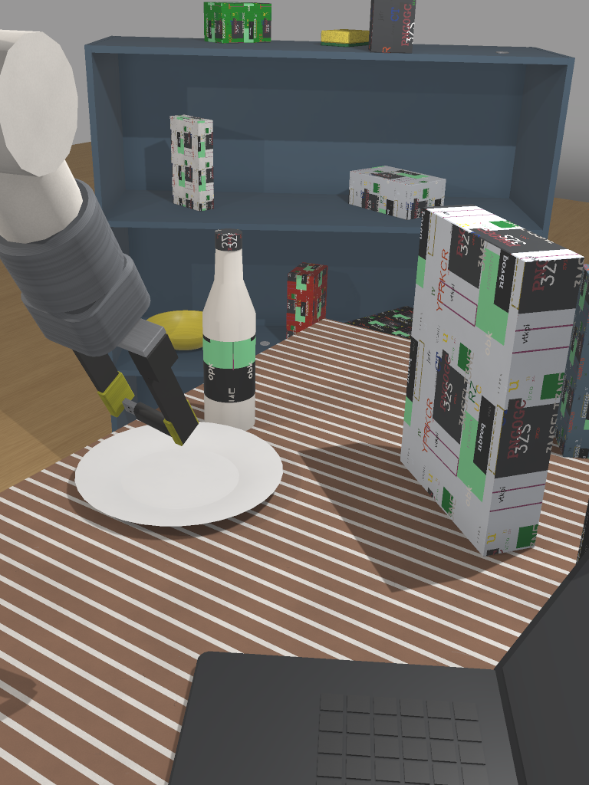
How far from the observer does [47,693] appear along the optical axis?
0.64 meters

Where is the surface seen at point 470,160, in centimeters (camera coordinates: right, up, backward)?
(39.2, 51.7, -194.7)

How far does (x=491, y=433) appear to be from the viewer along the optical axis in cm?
77.1

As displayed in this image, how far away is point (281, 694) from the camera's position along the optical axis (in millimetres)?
632

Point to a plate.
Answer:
(179, 475)

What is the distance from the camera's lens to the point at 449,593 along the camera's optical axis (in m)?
0.76

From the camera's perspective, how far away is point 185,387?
2.17 metres

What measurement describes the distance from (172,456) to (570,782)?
555mm

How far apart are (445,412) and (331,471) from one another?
0.517 ft

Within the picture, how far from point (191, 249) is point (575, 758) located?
165.0 centimetres

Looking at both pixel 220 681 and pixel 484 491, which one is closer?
pixel 220 681

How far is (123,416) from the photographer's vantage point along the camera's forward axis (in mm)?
1987

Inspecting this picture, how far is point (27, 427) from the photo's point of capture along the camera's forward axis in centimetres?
231.0

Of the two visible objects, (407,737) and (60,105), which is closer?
(60,105)

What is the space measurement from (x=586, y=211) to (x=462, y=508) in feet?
13.97

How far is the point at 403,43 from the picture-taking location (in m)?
1.59

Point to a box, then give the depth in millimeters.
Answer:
(487, 370), 765 millimeters

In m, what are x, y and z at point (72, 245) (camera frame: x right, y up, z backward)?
(-0.117, 0.077, -0.460)
